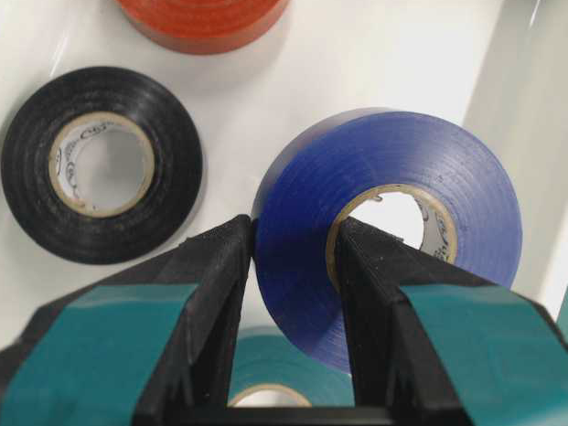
* **farther from lens, the blue roll seen at <392, 223> or the spot at pixel <440, 269>:** blue roll seen at <392, 223>
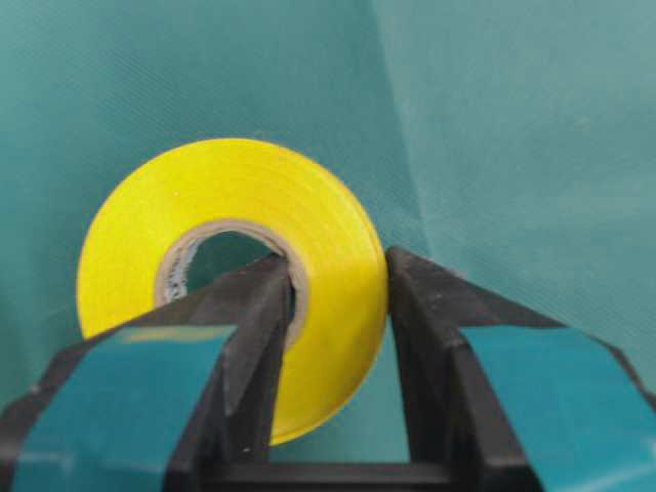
* **farther from lens, the spot at pixel <265, 95> or the spot at pixel <559, 370>:** spot at pixel <265, 95>
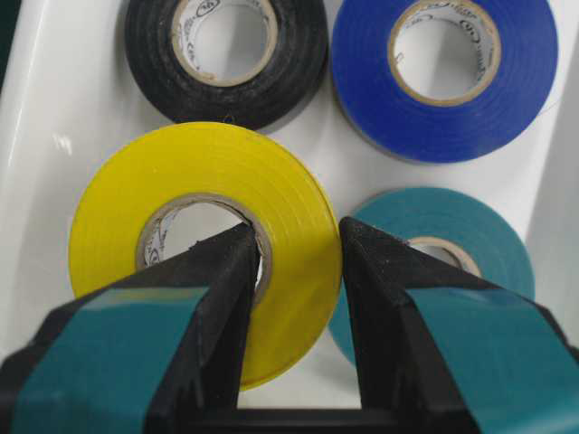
* **farther from lens, the black roll seen at <227, 54> or the yellow tape seen at <182, 181>:** black roll
